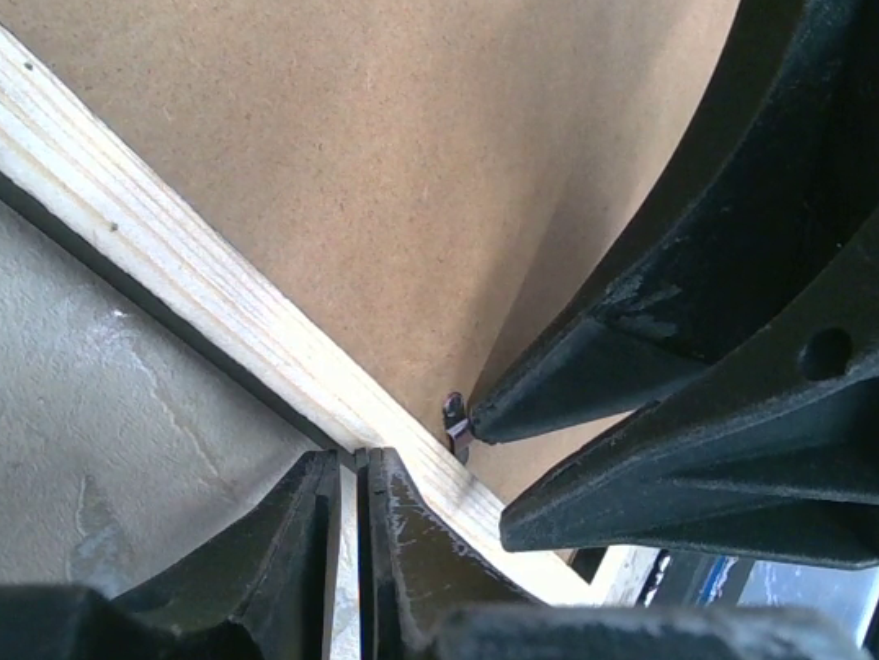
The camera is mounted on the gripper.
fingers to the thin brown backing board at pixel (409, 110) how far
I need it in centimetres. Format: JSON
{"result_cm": 7.8}
